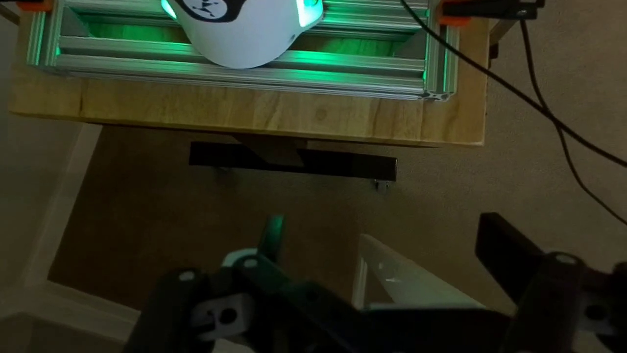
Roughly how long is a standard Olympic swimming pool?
50 metres

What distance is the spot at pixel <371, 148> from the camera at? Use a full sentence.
From the lens, the spot at pixel <371, 148> is about 1197 mm away.

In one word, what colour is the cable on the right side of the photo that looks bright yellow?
Black, not yellow.

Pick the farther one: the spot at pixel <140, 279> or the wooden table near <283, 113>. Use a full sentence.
Of the spot at pixel <140, 279> and the wooden table near <283, 113>, the camera is farther from the spot at pixel <140, 279>.

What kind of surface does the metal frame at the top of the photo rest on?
A wooden tabletop

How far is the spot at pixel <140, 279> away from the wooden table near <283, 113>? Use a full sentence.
The real-world distance between the spot at pixel <140, 279> and the wooden table near <283, 113> is approximately 990 mm.

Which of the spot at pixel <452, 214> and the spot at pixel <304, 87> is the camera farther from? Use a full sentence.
Of the spot at pixel <452, 214> and the spot at pixel <304, 87>, the camera is farther from the spot at pixel <452, 214>.

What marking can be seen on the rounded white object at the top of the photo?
It has a dark marking with a small white emblem in it.

